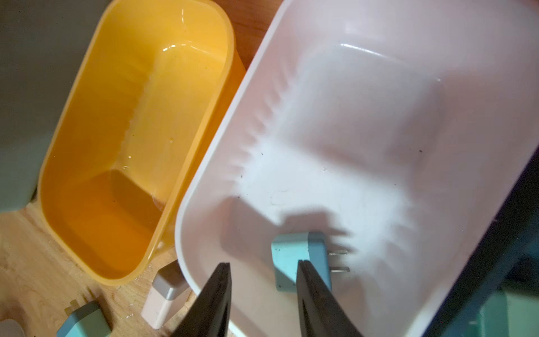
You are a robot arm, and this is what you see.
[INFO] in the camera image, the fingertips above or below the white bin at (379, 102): below
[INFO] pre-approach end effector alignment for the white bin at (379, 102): 102 mm right, then 58 mm up
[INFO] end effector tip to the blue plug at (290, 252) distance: 66 mm
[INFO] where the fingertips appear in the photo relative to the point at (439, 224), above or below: below
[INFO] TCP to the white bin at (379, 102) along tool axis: 112 mm
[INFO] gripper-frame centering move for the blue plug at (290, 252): 21 mm right, then 42 mm down
